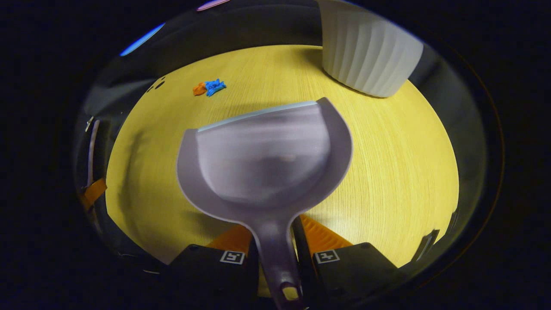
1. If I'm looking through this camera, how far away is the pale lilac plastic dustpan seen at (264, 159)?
~0.164 m
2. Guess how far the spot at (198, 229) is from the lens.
~0.144 m
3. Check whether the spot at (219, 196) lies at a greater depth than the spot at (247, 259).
yes
